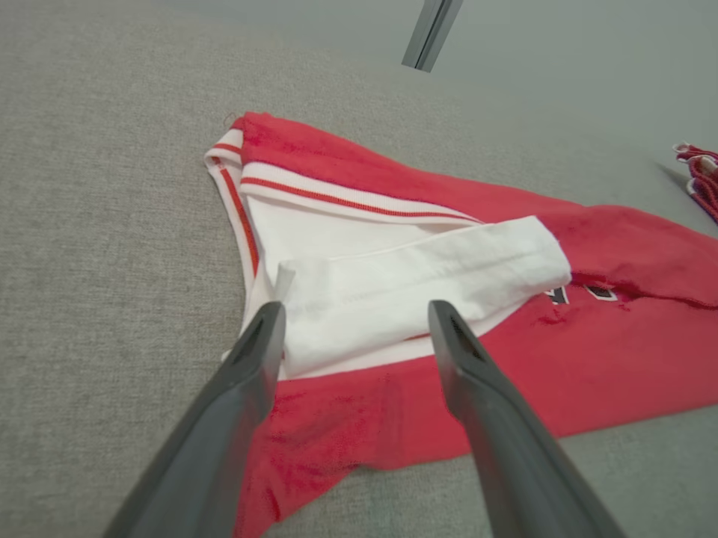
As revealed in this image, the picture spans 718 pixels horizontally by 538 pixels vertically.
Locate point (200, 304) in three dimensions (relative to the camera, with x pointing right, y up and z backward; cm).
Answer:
(-6.4, -1.4, -14.9)

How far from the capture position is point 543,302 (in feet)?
0.630

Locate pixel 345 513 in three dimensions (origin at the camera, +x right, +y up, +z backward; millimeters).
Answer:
(-5, -88, -127)

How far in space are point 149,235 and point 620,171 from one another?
17.30 inches

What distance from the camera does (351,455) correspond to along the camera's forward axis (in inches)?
4.96

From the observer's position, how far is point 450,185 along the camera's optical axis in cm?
21.9

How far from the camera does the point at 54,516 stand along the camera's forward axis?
0.101 metres

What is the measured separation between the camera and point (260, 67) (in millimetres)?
285

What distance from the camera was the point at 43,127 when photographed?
180 mm

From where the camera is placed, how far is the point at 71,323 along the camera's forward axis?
5.12 inches

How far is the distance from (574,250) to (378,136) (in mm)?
150

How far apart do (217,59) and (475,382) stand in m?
0.296

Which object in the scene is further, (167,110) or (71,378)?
(167,110)

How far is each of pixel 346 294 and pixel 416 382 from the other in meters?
0.045

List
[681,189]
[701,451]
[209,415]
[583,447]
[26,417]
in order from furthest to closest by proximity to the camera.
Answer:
[681,189]
[701,451]
[583,447]
[26,417]
[209,415]

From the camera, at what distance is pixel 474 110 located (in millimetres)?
357

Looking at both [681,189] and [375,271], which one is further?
[681,189]

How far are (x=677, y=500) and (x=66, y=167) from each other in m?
0.338

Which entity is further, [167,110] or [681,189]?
[681,189]

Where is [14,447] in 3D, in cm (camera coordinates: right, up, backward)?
(-10.5, -5.4, -10.6)

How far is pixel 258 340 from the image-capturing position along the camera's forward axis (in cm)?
8.8

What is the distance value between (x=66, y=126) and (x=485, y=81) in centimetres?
76.9

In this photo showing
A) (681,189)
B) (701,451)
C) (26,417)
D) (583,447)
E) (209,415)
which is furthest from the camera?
(681,189)
